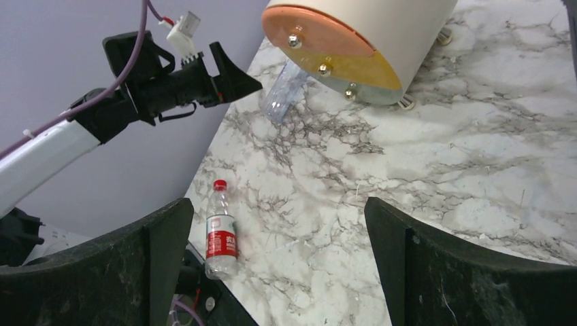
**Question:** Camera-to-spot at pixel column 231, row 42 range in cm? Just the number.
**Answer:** 89.0

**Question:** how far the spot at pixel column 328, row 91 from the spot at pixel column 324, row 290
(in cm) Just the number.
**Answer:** 39.8

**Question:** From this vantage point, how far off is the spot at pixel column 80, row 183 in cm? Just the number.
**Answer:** 74.2

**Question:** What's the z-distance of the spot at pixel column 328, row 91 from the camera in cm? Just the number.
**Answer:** 63.7

